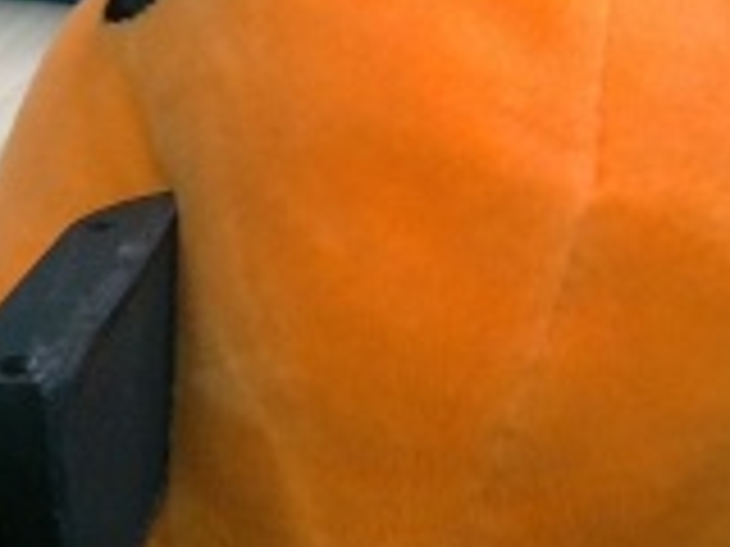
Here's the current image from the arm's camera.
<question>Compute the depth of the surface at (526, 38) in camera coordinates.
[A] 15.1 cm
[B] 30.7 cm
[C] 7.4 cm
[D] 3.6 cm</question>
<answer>C</answer>
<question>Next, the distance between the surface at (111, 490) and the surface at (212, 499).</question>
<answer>1.0 cm</answer>
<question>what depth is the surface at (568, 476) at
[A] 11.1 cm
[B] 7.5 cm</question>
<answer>B</answer>
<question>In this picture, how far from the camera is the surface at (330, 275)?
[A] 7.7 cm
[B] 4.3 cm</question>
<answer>A</answer>
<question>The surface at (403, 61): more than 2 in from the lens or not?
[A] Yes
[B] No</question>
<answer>A</answer>
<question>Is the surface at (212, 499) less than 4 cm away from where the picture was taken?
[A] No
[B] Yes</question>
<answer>A</answer>
